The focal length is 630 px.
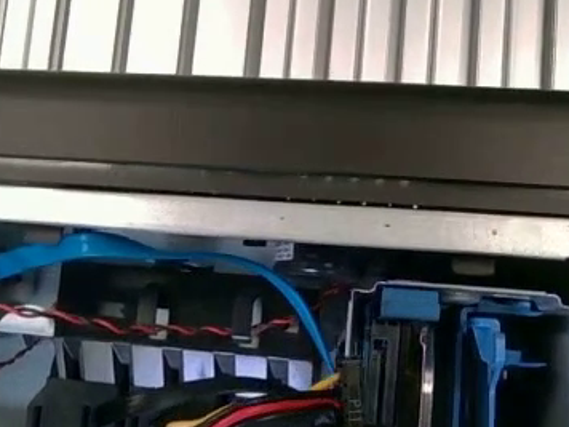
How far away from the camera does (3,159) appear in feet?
0.613

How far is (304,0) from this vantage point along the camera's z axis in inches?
14.83

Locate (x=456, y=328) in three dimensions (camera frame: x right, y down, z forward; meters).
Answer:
(0.057, 0.038, 0.205)

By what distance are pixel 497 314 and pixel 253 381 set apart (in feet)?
0.312

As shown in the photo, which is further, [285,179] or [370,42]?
[370,42]

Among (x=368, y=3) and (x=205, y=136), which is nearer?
(x=205, y=136)

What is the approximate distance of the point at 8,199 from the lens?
18.5 centimetres

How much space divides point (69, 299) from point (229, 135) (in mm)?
115

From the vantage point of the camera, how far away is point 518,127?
0.166m

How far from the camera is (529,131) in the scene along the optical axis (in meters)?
0.165

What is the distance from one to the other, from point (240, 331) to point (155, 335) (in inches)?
1.34

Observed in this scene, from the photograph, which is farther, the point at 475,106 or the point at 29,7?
the point at 29,7

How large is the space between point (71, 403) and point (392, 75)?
24.0cm

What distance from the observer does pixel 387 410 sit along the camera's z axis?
0.582ft

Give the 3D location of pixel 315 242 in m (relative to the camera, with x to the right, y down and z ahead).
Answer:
(0.008, 0.008, 0.170)

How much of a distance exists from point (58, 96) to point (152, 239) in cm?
4.9

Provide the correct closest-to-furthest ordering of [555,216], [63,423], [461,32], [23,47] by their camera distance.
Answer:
[555,216] → [63,423] → [461,32] → [23,47]

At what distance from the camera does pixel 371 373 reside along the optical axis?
180 mm

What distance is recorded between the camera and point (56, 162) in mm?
184

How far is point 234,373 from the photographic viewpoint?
238 mm

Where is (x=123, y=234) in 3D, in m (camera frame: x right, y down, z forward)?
(-0.047, 0.006, 0.187)

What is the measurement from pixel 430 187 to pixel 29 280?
161mm

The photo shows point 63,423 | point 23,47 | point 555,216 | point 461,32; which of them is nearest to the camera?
point 555,216
